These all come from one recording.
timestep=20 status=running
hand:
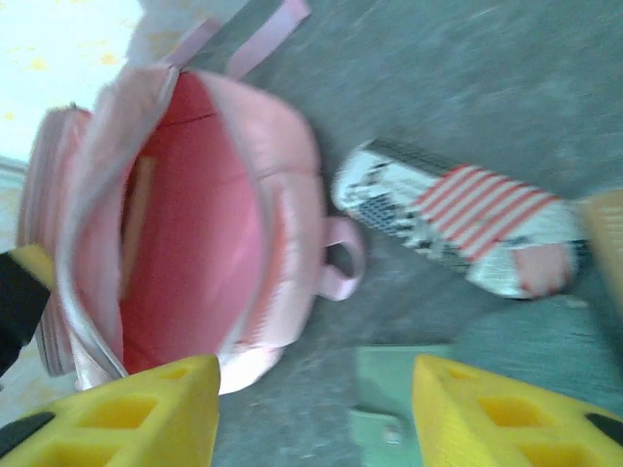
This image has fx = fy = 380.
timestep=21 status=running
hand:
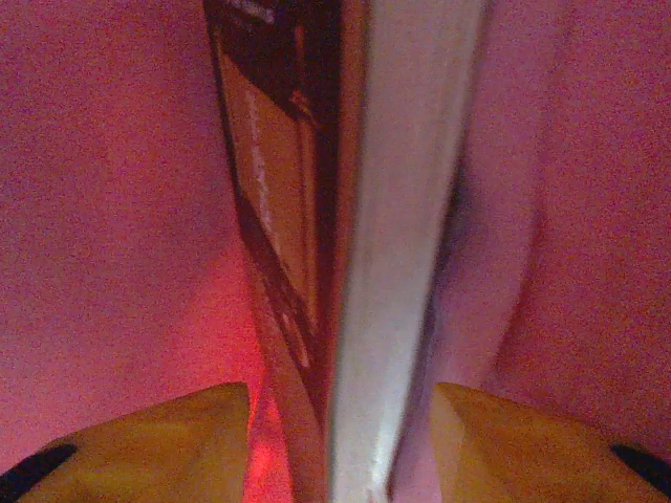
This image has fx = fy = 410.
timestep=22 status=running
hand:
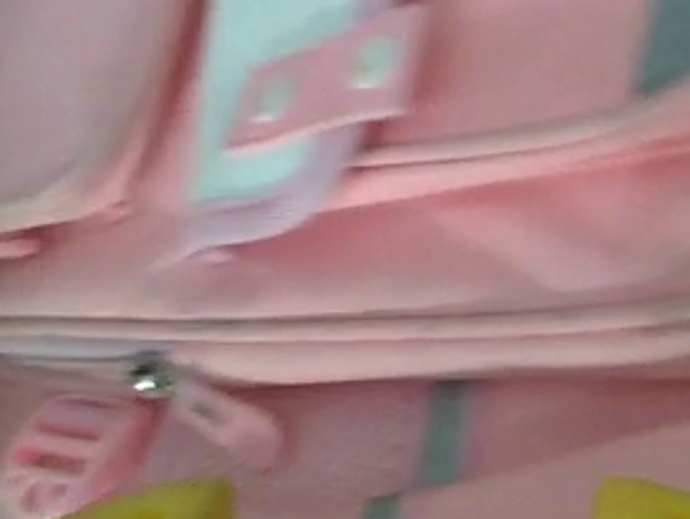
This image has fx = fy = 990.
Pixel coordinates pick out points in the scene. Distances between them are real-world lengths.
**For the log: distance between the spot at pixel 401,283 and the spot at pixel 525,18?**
About 0.059 meters

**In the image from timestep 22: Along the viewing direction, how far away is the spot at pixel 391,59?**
About 0.199 meters

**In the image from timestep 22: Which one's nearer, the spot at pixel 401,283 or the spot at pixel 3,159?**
The spot at pixel 401,283

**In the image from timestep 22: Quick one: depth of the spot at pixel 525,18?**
About 0.185 meters

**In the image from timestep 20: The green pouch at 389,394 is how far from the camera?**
About 0.246 meters

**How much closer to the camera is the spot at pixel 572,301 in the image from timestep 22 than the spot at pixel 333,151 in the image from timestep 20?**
0.155 meters

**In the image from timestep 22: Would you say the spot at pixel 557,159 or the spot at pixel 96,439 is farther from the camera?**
The spot at pixel 96,439

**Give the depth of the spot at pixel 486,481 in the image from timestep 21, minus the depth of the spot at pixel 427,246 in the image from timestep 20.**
-0.162 meters

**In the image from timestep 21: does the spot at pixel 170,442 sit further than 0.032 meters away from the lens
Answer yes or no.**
Yes

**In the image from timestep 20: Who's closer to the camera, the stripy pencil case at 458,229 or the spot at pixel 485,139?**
The stripy pencil case at 458,229

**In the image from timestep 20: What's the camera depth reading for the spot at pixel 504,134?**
About 0.241 meters

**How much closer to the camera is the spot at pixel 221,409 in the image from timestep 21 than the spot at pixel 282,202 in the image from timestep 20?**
0.198 meters

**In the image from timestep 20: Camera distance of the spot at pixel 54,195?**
About 0.277 meters

